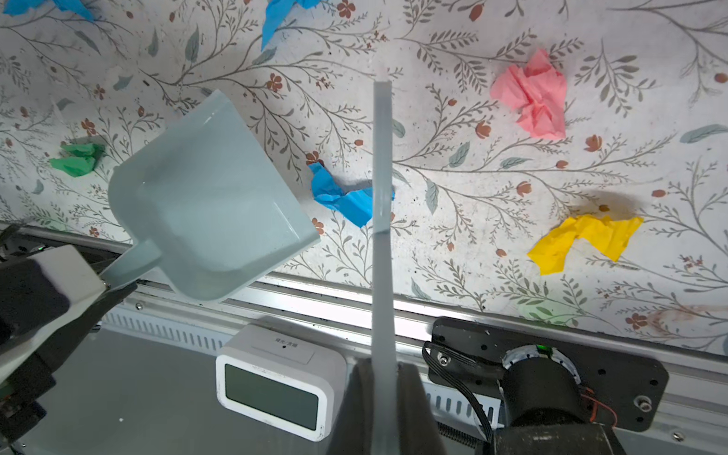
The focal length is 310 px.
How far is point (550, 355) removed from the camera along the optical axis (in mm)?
272

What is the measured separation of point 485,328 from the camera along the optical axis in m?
0.297

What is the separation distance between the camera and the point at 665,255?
229 mm

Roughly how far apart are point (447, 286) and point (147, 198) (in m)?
0.266

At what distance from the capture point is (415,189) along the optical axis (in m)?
0.276

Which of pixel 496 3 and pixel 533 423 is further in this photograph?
pixel 533 423

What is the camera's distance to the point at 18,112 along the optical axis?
399mm

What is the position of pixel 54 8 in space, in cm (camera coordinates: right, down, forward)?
(-31.7, -21.2, 33.2)

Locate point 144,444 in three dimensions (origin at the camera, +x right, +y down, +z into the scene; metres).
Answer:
(-0.361, 0.333, 0.571)

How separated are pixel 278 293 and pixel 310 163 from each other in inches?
5.90

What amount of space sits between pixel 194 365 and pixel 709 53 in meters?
0.604

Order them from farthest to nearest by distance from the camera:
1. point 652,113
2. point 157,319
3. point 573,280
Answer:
point 157,319 → point 573,280 → point 652,113

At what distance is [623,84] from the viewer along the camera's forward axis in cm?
20.1

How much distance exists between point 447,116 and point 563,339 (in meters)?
0.217

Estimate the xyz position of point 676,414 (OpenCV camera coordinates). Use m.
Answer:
(0.278, 0.155, 0.267)

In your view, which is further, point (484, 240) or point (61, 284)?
point (484, 240)

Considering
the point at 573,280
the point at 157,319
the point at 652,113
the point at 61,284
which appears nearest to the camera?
the point at 61,284

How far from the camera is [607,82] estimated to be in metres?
0.204

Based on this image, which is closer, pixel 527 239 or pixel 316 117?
pixel 527 239

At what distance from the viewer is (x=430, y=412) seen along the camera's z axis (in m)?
0.075

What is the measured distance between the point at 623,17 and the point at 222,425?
0.623 m

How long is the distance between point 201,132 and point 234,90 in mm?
75

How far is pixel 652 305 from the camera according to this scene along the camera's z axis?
24.5 cm
